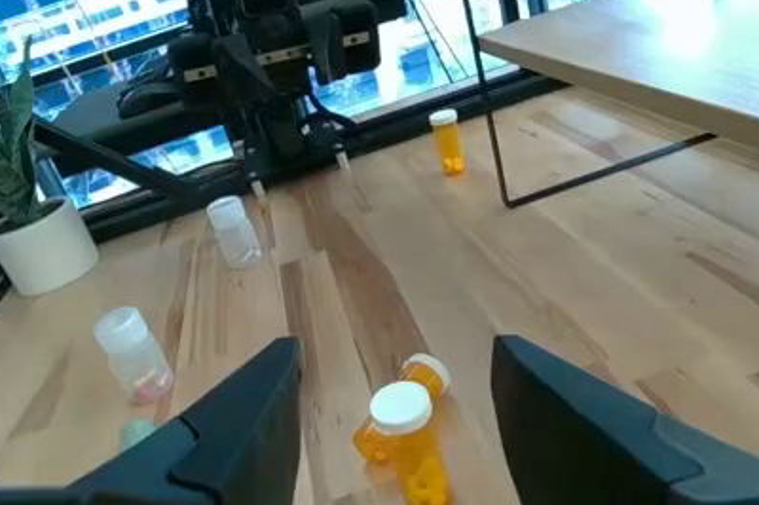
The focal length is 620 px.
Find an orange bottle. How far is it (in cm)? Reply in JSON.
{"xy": [401, 405], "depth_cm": 26.7}
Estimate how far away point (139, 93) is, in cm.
108.9
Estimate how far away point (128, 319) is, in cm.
41.3
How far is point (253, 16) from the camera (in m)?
0.56
